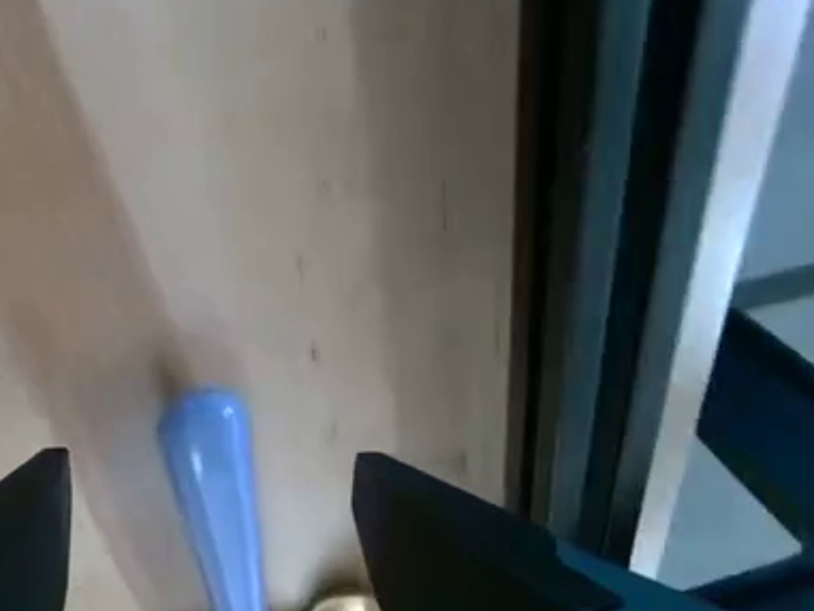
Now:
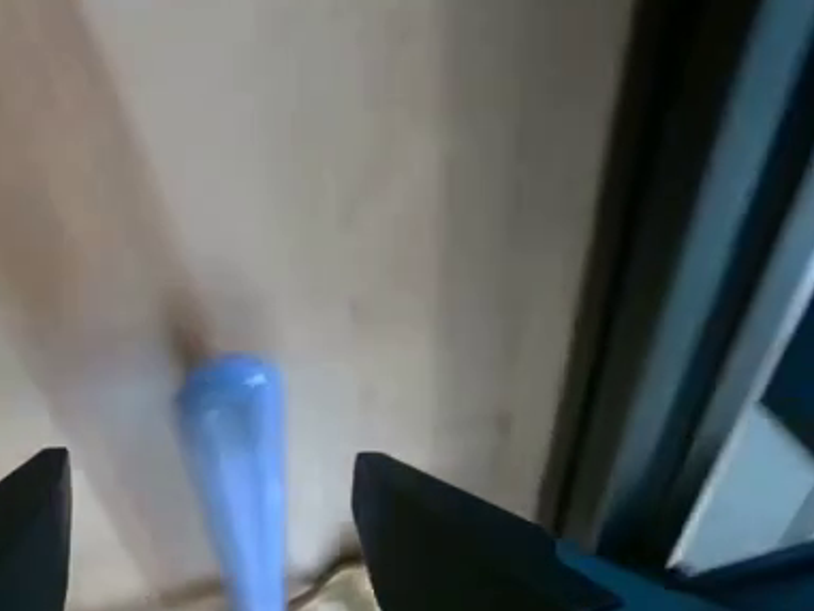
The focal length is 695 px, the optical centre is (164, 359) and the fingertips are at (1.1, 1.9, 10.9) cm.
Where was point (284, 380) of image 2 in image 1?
[256, 416]
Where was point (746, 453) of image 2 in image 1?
[692, 492]
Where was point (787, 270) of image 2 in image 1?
[672, 284]
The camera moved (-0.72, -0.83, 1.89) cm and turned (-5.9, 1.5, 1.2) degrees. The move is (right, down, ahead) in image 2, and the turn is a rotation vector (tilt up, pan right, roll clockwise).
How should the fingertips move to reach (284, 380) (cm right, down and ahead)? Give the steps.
Match in image 1: (256, 416)
Lens distortion: small
Without the rotation = (256, 416) rotated by (5.9, -1.5, -1.2) degrees = (238, 343)
Shift in x = 238 - 284 = -46 px
Pixels from centre = 238 - 164 = 74 px
Depth = (focal length × move right - pixels from centre × move ahead) / shift = (695 × (-0.72) - 74 × 1.89) / (-46) = (-500.4 - 139.86) / (-46) = -640.26 / (-46) = 13.9 cm
Right of the camera = (x - centre x) × depth / focal length = (284 - 164) × 13.9 / 695 = 2.4 cm
Down from the camera = (y - centre y) × depth / focal length = (380 - 359) × 13.9 / 695 = 0.4 cm
From the fingertips = (right, down, depth) - fingertips = (2.4, 0.4, 13.9) - (1.1, 1.9, 10.9) = (1.3, -1.5, 3.0) cm
If I closed now, would that point be between the fingertips? no
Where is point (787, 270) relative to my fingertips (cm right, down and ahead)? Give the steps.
Match in image 1: (672, 284)
Lens distortion: small
Without the rotation = (672, 284) rotated by (5.9, -1.5, -1.2) degrees = (651, 202)
Shift in x = 651 - 787 = -136 px
Pixels from centre = 651 - 164 = 487 px
Depth = (focal length × move right - pixels from centre × move ahead) / shift = (695 × (-0.72) - 487 × 1.89) / (-136) = (-500.4 - 920.43) / (-136) = -1420.83 / (-136) = 10.4 cm
Right of the camera = (x - centre x) × depth / focal length = (787 - 164) × 10.4 / 695 = 9.3 cm
Down from the camera = (y - centre y) × depth / focal length = (270 - 359) × 10.4 / 695 = -1.3 cm
From the fingertips = (right, down, depth) - fingertips = (9.3, -1.3, 10.4) - (1.1, 1.9, 10.9) = (8.2, -3.2, -0.5) cm
If I closed now, would that point be between the fingertips? no
